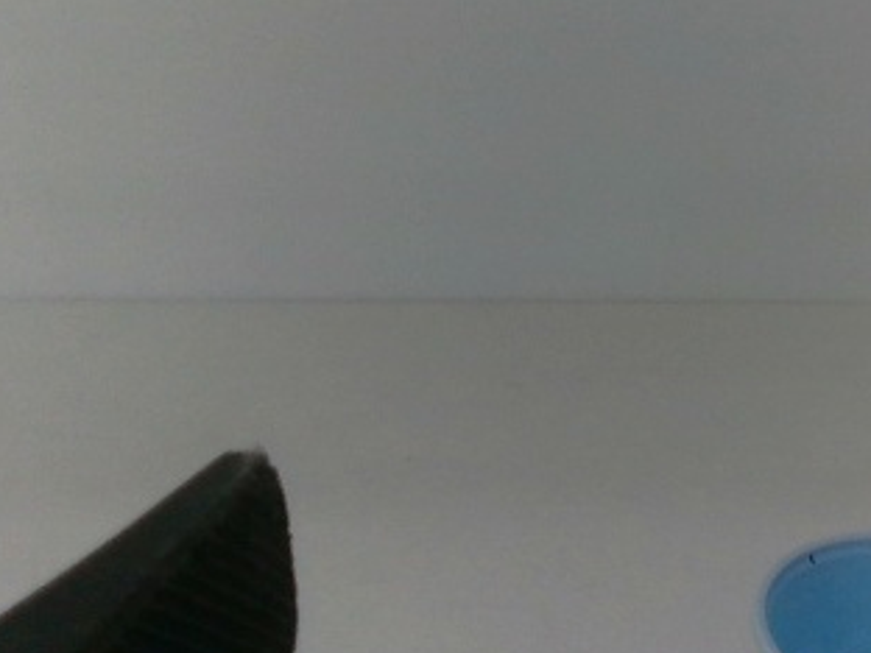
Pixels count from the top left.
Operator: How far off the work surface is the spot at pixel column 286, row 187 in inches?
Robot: 2.6 inches
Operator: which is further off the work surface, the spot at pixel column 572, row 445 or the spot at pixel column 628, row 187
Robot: the spot at pixel column 628, row 187
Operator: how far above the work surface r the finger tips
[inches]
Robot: 8.0 inches
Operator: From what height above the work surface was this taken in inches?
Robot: 10.8 inches
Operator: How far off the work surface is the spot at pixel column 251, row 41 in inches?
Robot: 5.6 inches
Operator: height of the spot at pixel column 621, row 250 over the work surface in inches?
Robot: 1.3 inches
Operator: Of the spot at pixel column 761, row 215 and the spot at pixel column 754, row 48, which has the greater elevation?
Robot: the spot at pixel column 754, row 48
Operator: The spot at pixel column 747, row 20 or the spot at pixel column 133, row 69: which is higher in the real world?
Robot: the spot at pixel column 747, row 20
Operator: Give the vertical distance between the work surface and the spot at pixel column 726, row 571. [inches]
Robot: 0.0 inches
